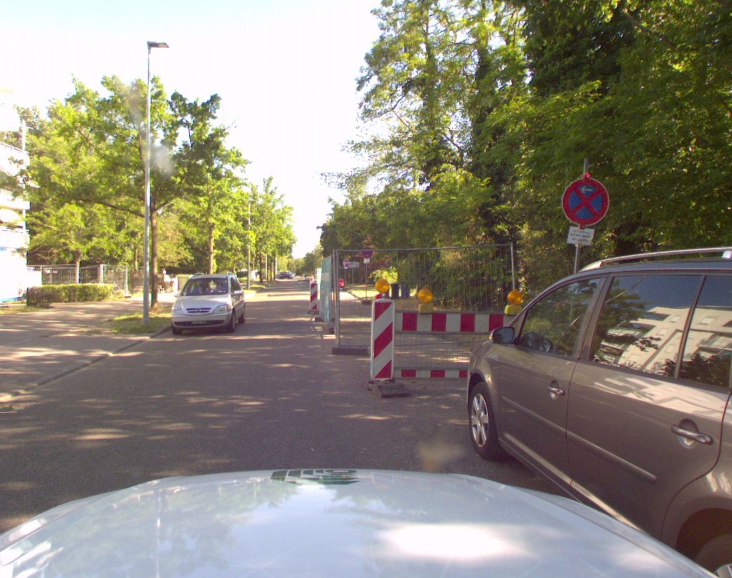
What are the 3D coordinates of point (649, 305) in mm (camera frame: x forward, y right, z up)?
(2670, 1317, -70)

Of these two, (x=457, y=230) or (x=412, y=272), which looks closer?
(x=457, y=230)

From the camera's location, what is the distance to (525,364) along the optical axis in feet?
12.2

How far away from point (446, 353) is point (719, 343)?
822 centimetres

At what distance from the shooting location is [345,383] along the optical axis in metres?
7.26

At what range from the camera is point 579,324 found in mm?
3229

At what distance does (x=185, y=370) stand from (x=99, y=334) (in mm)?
6295

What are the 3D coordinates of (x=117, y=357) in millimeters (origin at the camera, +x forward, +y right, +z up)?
(9860, -4941, -1340)

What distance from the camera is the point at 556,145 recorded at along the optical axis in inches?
296

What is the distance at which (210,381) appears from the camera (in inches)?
291

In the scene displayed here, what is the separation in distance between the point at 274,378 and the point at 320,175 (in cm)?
1826

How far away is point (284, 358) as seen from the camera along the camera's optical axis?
9262mm

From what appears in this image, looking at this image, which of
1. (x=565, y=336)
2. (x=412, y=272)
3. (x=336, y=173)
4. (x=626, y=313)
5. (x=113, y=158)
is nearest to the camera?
(x=626, y=313)

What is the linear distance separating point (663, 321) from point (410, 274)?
74.4 feet

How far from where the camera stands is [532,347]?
375cm

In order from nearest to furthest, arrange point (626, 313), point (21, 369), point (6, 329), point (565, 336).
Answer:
1. point (626, 313)
2. point (565, 336)
3. point (21, 369)
4. point (6, 329)

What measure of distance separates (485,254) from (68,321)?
12.9 m

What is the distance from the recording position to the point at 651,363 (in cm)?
259

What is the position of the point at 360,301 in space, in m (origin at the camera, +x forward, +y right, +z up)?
(29.22, -0.54, -0.66)

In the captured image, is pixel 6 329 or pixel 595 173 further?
pixel 6 329

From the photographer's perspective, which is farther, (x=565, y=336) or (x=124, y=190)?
(x=124, y=190)

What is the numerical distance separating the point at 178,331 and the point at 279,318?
180 inches

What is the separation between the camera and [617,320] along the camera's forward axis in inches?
114
